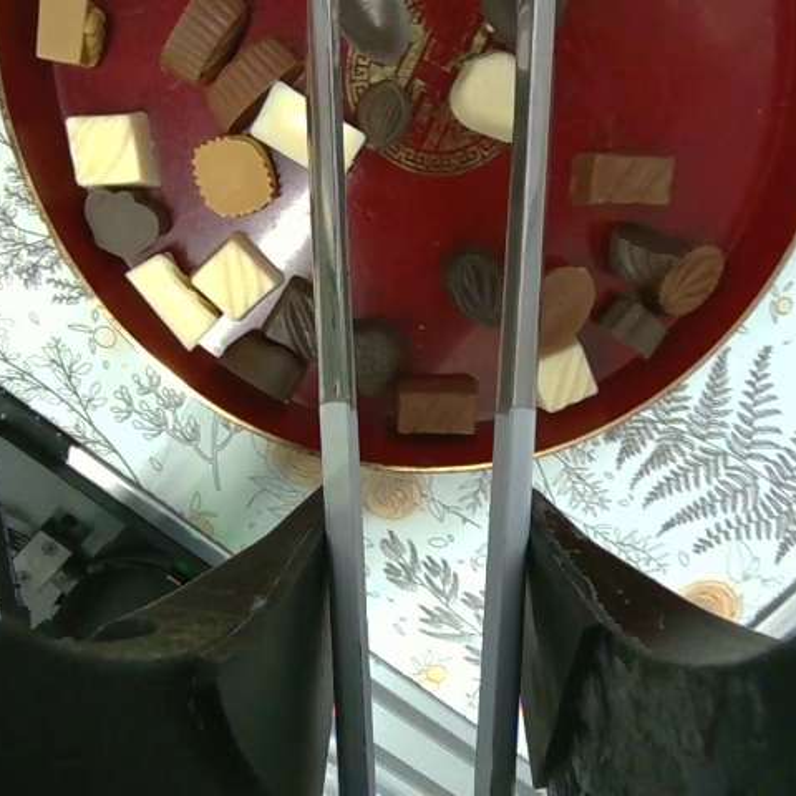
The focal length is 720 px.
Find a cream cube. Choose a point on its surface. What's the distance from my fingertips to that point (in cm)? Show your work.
Where the fingertips would meet: pixel (429, 494), depth ≈ 14.9 cm
Cream cube: pixel (111, 140), depth ≈ 25.1 cm
Ahead = object depth - fingertip depth = 25.1 - 14.9 = 10.2 cm
Right of the fingertips ≈ -11.2 cm
Down from the fingertips ≈ -11.2 cm
Straight-line distance = √(ahead² + right² + down²) = √(10.2² + (-11.2)² + (-11.2)²) = 18.8 cm
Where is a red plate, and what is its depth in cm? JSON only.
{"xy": [702, 83], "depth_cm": 28.1}
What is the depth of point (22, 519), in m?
0.306
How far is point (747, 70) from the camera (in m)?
0.281
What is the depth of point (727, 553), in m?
0.355
